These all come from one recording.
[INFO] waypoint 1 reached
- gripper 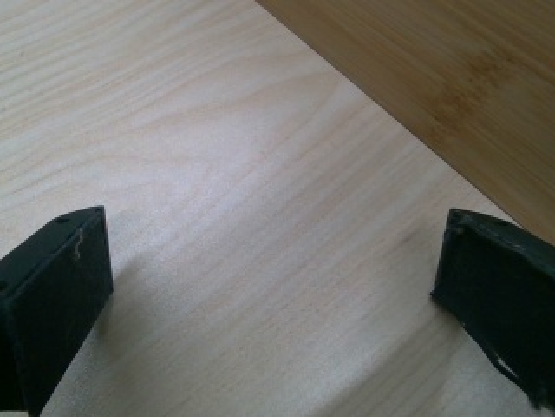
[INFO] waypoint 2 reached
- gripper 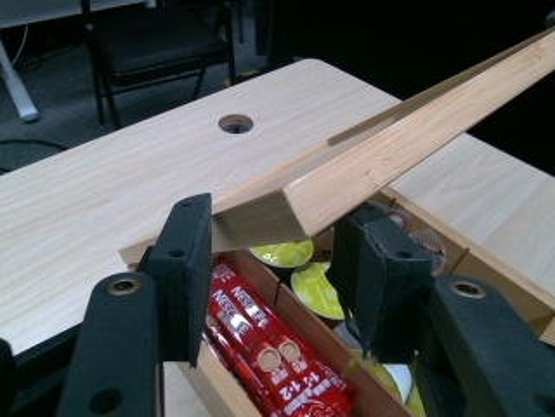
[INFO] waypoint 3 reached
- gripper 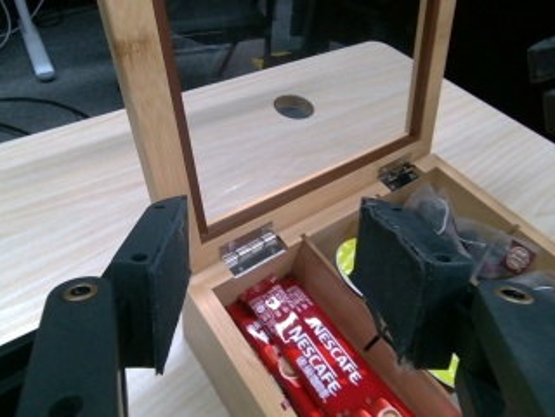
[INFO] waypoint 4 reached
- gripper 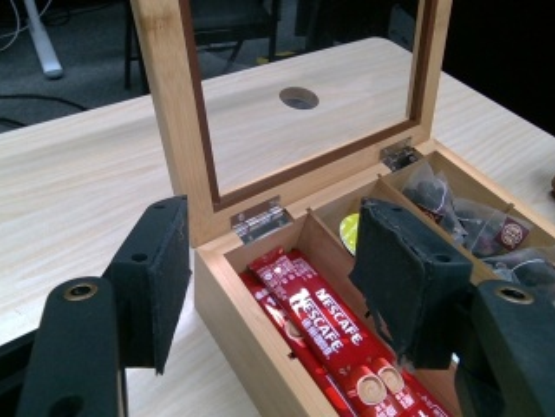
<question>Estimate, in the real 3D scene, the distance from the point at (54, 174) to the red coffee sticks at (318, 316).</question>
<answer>27 centimetres.</answer>
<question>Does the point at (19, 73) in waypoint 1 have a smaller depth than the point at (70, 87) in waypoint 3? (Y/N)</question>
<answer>Y.</answer>
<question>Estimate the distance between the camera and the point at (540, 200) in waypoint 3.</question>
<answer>42 centimetres.</answer>
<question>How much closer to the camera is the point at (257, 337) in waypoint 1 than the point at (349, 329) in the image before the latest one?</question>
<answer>14 centimetres.</answer>
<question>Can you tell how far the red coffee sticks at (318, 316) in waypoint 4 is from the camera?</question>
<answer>22 centimetres.</answer>
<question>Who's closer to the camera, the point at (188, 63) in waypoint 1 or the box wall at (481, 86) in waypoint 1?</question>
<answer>The box wall at (481, 86) in waypoint 1.</answer>
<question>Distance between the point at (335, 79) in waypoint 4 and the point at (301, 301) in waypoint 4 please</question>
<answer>15 centimetres.</answer>
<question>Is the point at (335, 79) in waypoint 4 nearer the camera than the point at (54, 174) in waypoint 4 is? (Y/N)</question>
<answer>Y.</answer>
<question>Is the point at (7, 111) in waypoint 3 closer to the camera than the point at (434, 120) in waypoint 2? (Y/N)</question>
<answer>N.</answer>
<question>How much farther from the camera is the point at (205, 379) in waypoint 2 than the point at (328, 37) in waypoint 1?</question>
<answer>10 centimetres.</answer>
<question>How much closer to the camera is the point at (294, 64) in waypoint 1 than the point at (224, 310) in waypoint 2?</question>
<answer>13 centimetres.</answer>
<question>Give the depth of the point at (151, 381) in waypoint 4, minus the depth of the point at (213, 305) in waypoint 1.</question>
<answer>14 centimetres.</answer>
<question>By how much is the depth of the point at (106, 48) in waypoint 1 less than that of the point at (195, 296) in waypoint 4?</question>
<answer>12 centimetres.</answer>
